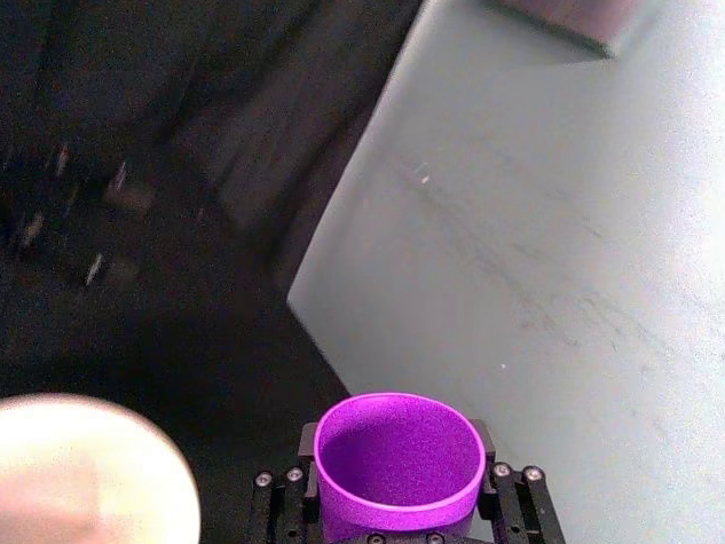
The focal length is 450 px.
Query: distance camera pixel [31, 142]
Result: About 60.0 cm.
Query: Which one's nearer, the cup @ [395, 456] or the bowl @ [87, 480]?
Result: The cup.
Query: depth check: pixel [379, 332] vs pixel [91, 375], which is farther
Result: Pixel [379, 332].
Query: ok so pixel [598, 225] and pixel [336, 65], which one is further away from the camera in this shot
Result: Pixel [336, 65].
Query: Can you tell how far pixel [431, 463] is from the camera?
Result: About 15.9 cm.
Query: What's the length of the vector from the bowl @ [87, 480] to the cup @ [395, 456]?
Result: About 20.8 cm.
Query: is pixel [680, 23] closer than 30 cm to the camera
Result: No.
